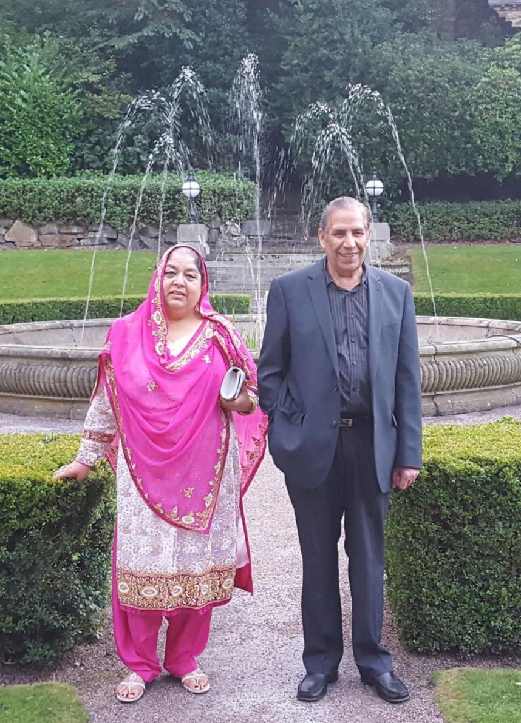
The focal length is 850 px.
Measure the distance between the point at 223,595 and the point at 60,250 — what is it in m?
17.2

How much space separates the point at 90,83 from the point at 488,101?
10.8 m

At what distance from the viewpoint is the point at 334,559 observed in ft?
9.77

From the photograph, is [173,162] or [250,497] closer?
[250,497]

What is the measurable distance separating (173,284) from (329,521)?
0.99 meters

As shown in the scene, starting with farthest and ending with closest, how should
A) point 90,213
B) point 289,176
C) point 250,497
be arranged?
point 289,176, point 90,213, point 250,497

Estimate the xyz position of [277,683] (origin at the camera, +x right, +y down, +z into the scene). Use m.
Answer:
(0.06, 1.19, 3.14)

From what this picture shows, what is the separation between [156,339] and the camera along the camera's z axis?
9.79 feet

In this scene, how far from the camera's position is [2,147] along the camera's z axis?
21.3 meters

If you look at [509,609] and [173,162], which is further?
[173,162]

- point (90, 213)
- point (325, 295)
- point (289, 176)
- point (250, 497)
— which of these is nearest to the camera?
point (325, 295)

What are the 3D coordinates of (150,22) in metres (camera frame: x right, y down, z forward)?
(-3.06, -9.44, 23.55)

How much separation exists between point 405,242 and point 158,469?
64.4ft

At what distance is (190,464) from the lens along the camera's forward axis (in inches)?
115

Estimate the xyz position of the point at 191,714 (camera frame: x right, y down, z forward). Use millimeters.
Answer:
(-234, 1201, 2885)

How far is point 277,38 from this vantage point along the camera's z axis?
2554cm

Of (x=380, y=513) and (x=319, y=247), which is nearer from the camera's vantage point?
(x=380, y=513)

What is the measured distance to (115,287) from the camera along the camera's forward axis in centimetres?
1574

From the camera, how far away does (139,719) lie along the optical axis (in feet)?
9.38

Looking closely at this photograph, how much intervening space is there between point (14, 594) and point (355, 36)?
22974 mm

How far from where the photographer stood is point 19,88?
71.6 ft

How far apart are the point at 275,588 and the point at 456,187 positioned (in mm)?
22392

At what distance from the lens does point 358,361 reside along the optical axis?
9.30 feet
